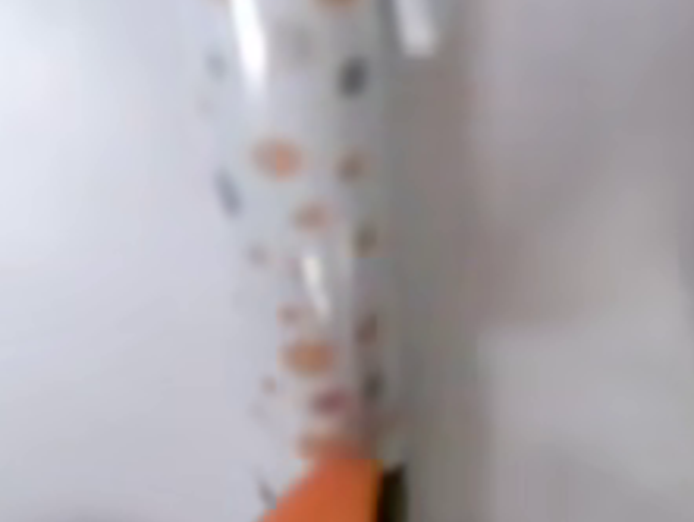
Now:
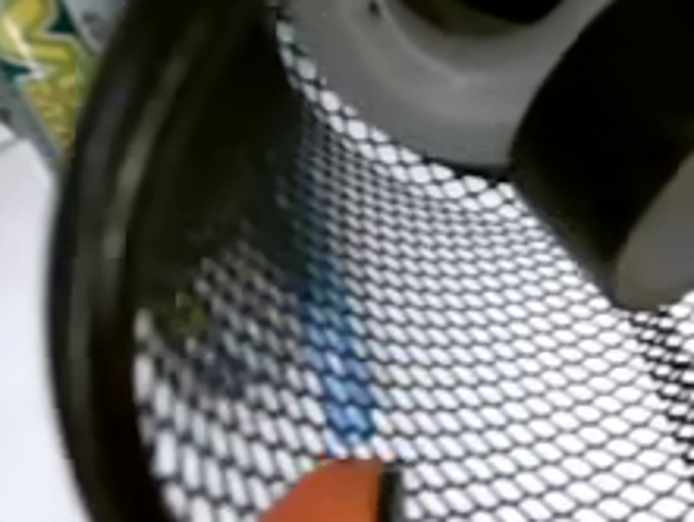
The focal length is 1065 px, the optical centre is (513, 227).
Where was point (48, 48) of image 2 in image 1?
out of view
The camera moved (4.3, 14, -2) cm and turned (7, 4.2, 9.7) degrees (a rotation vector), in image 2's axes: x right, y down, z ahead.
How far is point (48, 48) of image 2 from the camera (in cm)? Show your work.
Match in image 1: out of view, so can't triangulate
Estimated depth: about 12.9 cm
